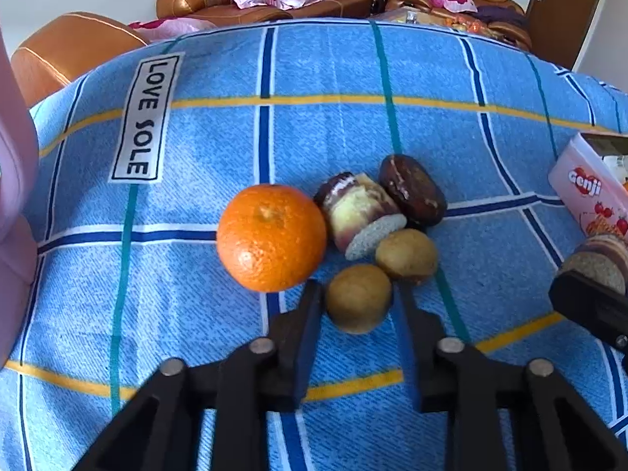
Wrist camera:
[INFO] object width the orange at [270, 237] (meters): 0.044
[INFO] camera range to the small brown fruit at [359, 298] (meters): 0.106
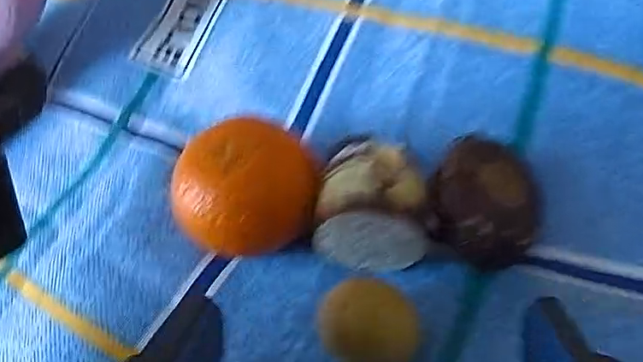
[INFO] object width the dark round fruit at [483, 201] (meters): 0.035
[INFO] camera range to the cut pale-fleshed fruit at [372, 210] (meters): 0.139
